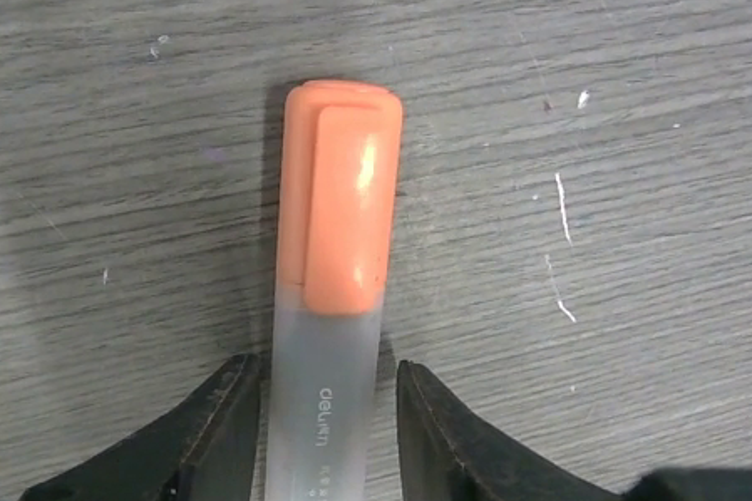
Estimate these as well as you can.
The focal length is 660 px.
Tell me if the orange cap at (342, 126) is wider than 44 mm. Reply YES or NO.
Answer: NO.
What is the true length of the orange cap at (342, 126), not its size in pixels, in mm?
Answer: Approximately 46 mm.
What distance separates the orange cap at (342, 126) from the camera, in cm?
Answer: Approximately 12.4 cm.
